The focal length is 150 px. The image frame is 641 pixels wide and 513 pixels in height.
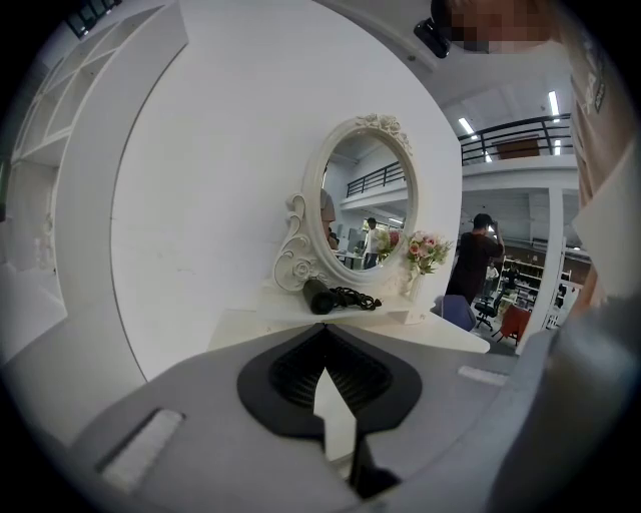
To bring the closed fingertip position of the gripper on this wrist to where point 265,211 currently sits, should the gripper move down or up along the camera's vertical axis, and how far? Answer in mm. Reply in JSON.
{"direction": "up", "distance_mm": 187}

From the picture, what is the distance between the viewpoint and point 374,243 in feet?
1.998

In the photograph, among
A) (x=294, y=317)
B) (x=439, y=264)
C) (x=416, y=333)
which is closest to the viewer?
(x=294, y=317)

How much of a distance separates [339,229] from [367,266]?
20.2 centimetres

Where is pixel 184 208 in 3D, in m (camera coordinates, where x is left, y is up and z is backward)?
(0.422, 0.142, -0.366)

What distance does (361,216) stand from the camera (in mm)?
561

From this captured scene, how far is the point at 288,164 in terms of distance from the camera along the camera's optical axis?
1.443ft

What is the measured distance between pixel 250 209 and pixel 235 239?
105 mm

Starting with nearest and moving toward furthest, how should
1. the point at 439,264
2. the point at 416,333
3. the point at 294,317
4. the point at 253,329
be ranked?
1. the point at 294,317
2. the point at 253,329
3. the point at 416,333
4. the point at 439,264

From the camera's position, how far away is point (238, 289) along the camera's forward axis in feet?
1.521

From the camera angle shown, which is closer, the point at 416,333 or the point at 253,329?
the point at 253,329

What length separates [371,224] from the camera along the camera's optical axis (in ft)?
1.926

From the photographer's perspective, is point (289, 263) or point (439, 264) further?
point (439, 264)

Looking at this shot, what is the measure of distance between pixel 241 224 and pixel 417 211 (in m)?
0.696

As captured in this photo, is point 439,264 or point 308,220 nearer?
point 308,220

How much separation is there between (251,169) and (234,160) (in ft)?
0.207

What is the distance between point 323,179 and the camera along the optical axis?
0.459 meters

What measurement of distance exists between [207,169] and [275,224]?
0.283 metres

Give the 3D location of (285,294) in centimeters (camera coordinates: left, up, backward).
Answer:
(11.2, -12.6, -46.7)

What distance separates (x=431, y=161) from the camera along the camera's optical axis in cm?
62.3

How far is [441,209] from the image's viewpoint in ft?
2.335

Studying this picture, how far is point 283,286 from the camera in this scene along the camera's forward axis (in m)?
0.462

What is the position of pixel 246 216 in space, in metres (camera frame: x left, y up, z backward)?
(0.229, 0.117, -0.435)

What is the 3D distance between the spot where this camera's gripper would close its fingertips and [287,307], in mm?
325

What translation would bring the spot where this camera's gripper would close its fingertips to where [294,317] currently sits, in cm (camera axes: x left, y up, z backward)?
(7.4, -10.6, -25.6)

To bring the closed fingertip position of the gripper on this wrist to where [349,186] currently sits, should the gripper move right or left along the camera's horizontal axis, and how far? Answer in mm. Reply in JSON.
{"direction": "right", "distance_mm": 92}

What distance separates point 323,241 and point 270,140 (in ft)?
1.224
